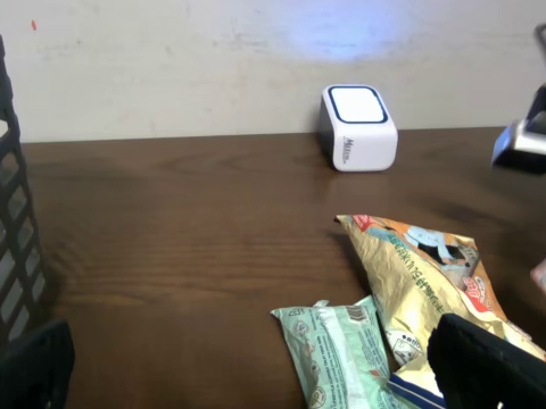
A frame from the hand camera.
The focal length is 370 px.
Point (160,107) has a depth from the camera of 22 inches.
The depth of point (453,69) exceeds that of point (160,273) by 11 inches.
The camera sees point (300,362) at a depth of 10 inches.
The vector from point (160,273) to point (455,351) has a length of 11 inches.
From where the picture was taken, point (455,351) is about 3 inches away.
The depth at point (296,188) is 18 inches.
